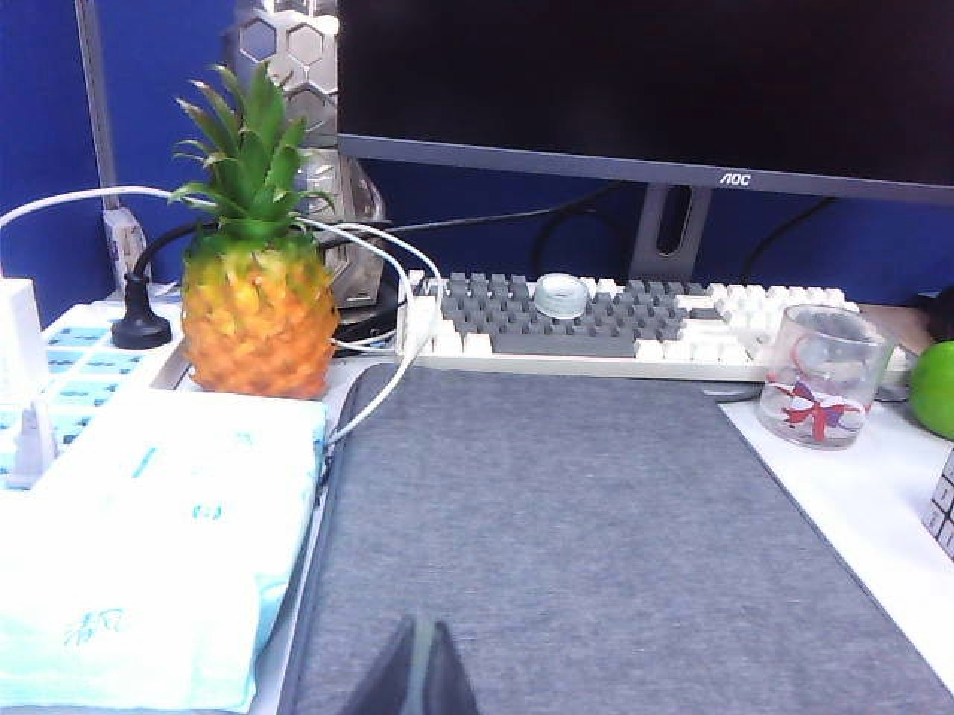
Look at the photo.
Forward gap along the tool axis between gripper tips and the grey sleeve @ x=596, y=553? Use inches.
~7.4 inches.
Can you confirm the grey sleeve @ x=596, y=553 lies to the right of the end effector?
Yes.
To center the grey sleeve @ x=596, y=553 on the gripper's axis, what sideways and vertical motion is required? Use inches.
Right 2.4 inches; down 6.8 inches.
